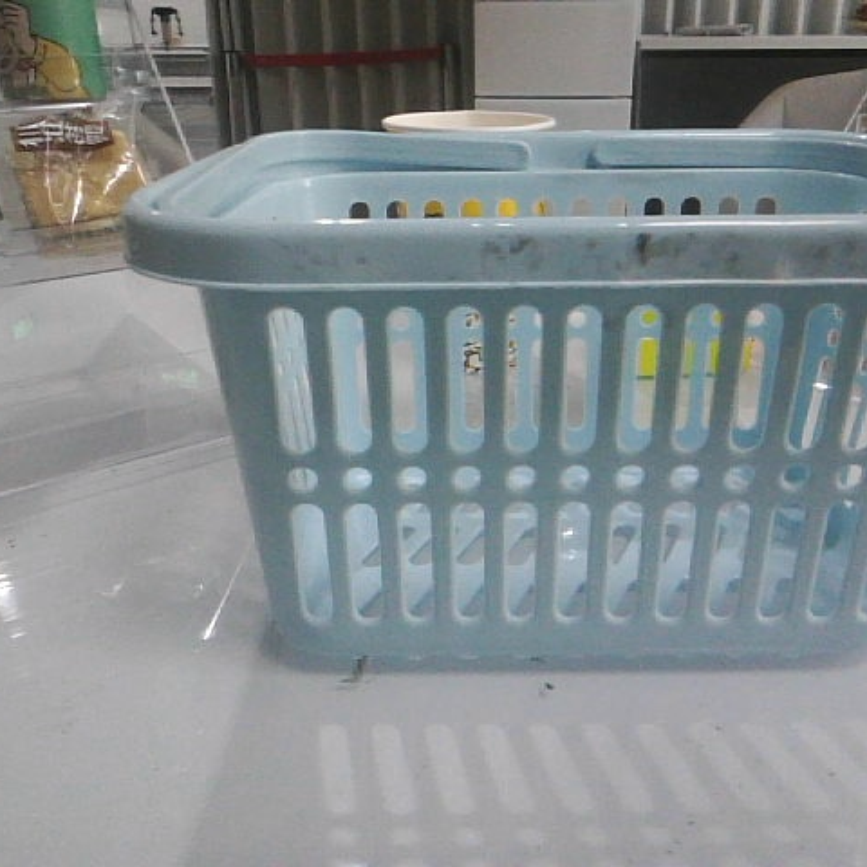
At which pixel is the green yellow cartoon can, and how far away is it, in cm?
(42, 51), 57.1 cm
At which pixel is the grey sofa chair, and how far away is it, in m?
(831, 100), 1.625 m
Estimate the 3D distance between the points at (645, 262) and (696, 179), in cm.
22.6
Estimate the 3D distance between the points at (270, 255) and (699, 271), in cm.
12.4
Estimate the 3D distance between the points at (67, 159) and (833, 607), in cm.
51.6
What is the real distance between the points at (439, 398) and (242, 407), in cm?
6.8
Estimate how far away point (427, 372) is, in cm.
29.3
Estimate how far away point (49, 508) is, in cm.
47.7
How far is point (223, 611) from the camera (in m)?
0.391
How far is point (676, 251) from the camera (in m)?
0.254
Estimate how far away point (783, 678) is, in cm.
35.1
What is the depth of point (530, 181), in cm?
45.8
